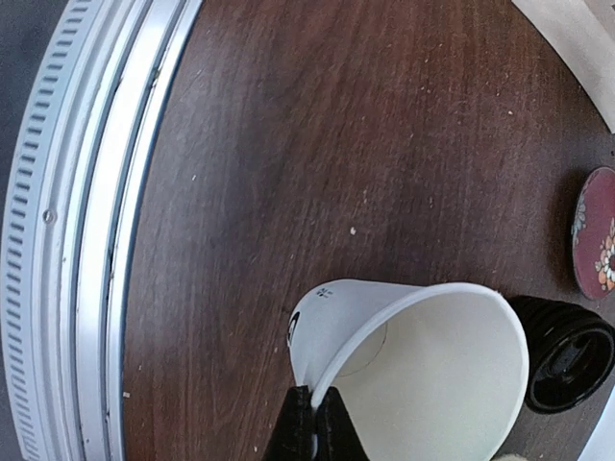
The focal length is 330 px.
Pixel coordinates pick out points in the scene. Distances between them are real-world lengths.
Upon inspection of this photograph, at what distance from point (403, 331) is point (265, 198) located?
0.127m

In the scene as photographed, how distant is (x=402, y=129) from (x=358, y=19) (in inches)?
3.91

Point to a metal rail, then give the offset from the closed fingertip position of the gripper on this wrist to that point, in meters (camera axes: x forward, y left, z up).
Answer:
(86, 230), offset (0.110, 0.170, 0.052)

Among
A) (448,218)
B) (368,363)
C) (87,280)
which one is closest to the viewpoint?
(368,363)

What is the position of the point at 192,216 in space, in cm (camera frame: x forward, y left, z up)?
(21.8, 8.3, 0.8)

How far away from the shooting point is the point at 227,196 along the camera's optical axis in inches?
8.69

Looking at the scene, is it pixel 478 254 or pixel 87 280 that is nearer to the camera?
pixel 87 280

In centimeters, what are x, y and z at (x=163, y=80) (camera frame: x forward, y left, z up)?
(20.6, 10.9, 10.9)

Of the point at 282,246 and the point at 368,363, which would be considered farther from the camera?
the point at 282,246

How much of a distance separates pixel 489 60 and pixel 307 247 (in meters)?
0.246

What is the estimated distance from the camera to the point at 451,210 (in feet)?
0.826

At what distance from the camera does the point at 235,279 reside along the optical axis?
22.6 cm

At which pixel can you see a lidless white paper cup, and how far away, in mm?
(413, 366), 153 mm

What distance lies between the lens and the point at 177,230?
21.6 centimetres

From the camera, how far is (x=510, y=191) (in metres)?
0.263

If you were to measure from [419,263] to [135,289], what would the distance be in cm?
21.8

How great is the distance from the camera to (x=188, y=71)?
8.22 inches

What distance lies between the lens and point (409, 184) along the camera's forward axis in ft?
0.799

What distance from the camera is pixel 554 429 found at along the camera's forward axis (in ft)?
1.030
